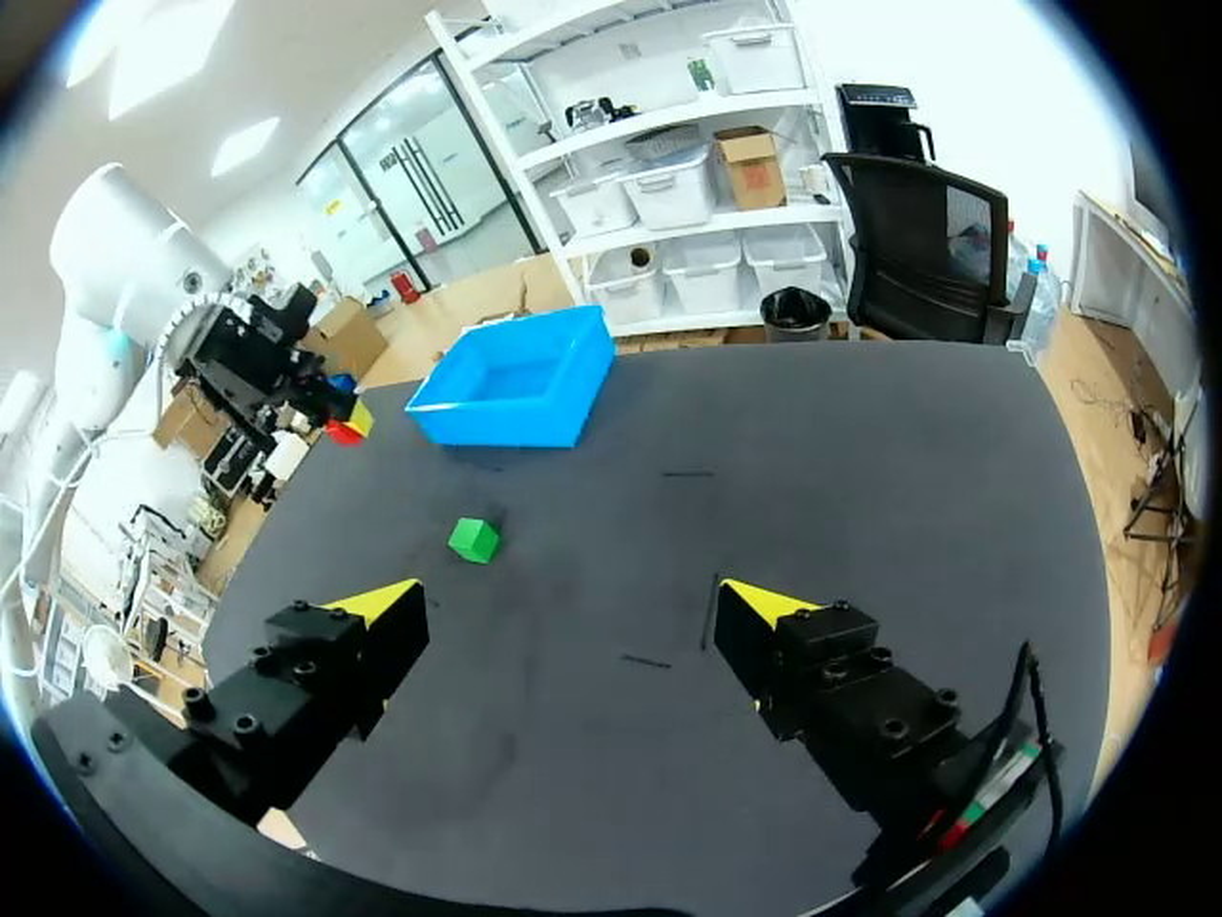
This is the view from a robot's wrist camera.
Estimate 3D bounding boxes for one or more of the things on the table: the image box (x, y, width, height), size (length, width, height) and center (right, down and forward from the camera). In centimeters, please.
- green cube: [449, 518, 51, 46]; [3.5, 3.4, 2.9]; [-12.2, 7.9, 35.2] cm

